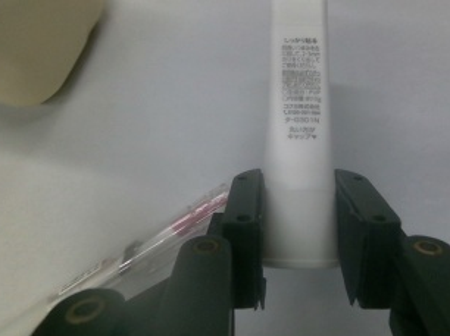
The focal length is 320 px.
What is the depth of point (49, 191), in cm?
15.3
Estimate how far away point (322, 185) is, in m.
0.091
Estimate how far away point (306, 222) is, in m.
0.089
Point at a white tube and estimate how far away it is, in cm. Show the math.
Location: (300, 223)
Endpoints: (268, 134), (330, 134)
Apparent size = 330 − 268 = 62 px
True size ≈ 1.8 cm
Depth = focal length × true size ÷ apparent size = 320 × 1.8 ÷ 62 = 9.3 cm
